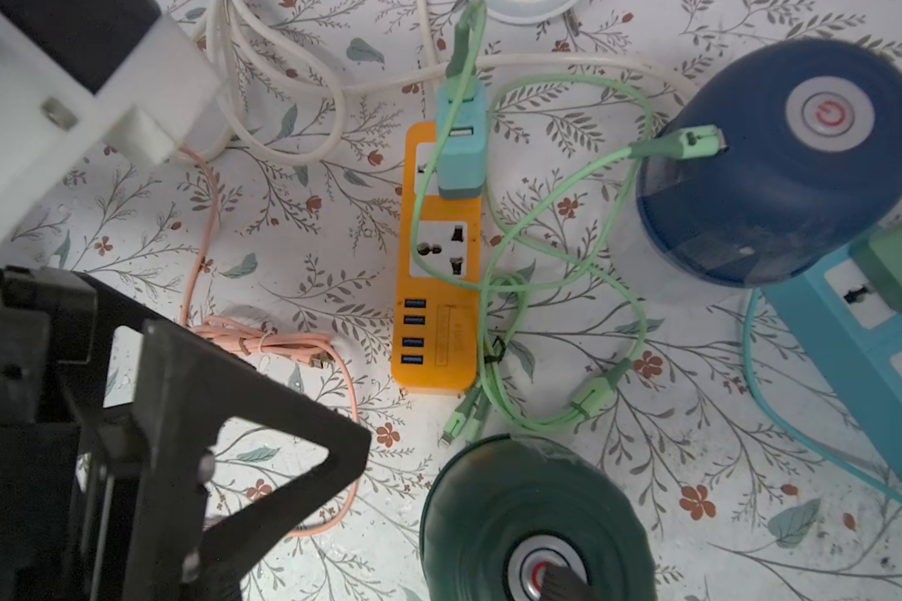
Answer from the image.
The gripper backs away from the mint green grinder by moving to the left.
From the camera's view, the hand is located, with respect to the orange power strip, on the left.
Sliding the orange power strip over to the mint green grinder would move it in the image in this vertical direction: down.
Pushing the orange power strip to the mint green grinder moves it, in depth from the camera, closer
